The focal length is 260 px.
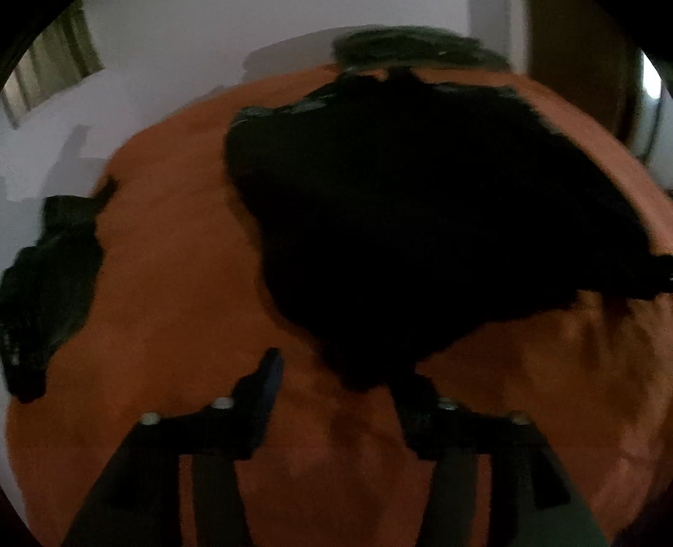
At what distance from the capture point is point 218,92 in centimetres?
69.6

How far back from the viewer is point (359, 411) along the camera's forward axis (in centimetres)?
13.2

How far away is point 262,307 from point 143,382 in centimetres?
12.8

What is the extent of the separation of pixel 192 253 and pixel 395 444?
0.232m

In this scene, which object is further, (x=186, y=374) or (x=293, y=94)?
(x=293, y=94)

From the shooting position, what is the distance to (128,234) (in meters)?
0.278

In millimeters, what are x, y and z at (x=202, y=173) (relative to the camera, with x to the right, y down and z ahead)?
(-188, -157, 314)

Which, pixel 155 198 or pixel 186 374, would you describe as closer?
pixel 186 374

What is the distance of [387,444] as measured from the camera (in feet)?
0.390

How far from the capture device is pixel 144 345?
0.587 ft

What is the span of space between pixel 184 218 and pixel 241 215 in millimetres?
86

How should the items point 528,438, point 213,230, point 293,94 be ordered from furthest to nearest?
point 293,94
point 213,230
point 528,438

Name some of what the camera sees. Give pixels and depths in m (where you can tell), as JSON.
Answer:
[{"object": "black garment", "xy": [400, 202]}, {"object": "orange blanket", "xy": [177, 261], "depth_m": 0.223}]

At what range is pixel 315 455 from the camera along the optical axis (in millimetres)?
122

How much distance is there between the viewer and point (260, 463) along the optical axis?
0.122 m

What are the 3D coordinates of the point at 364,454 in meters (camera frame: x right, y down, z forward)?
(0.017, 0.094, 0.118)

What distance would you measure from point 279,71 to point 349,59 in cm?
39.0

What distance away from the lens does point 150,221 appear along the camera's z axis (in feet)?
0.912
